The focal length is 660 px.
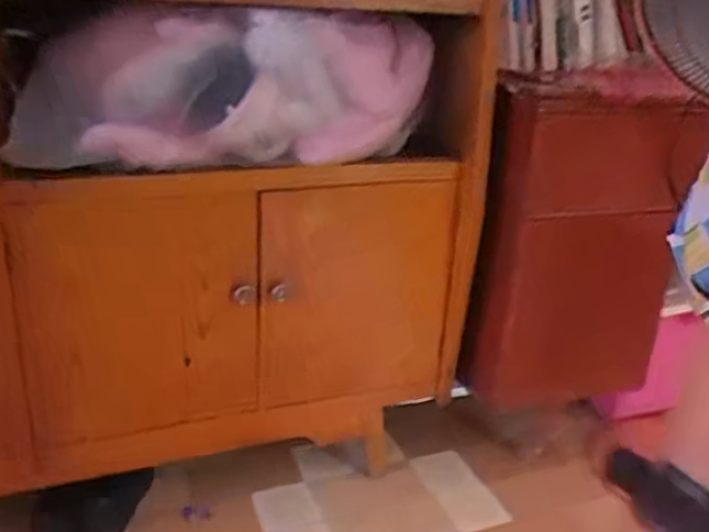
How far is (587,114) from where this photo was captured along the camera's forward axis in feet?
3.767

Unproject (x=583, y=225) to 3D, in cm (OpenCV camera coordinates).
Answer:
(46.7, -8.2, 134.4)

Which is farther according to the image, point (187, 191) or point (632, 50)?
point (632, 50)

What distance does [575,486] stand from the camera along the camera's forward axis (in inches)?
57.74

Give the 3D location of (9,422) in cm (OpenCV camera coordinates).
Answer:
(-57.9, 26.3, 109.2)

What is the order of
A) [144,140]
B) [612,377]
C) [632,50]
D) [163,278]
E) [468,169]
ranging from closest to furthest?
[144,140]
[163,278]
[468,169]
[612,377]
[632,50]

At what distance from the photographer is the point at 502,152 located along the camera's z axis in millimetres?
1204

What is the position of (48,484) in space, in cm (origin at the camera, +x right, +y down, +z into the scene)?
(-53.3, 38.1, 113.5)

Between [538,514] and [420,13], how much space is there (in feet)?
3.288

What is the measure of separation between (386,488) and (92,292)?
30.64 inches

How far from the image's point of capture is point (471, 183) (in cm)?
124.3

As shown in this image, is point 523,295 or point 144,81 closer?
point 144,81

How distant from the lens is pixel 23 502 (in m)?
1.139

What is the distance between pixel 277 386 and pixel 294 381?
0.120 ft

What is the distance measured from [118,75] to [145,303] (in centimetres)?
38.2

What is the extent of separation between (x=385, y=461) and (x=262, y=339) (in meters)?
0.453

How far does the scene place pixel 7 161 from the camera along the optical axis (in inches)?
36.95

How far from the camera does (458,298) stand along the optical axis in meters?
1.419

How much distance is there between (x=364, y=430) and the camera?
144.9 cm

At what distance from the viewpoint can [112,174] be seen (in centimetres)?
97.1

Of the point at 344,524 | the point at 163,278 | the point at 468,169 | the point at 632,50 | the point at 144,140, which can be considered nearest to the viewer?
the point at 144,140

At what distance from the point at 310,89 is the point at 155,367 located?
563mm
